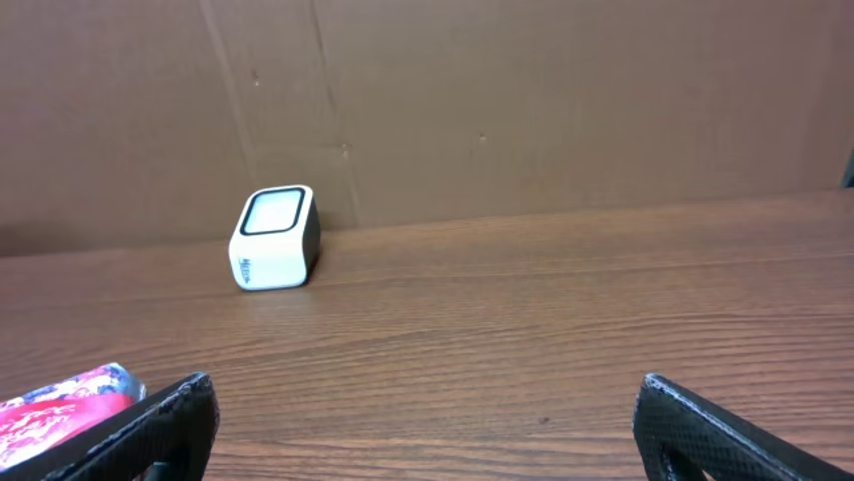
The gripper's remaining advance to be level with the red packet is 0.141 meters.
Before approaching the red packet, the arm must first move 0.242 meters to the left and 0.152 meters down.
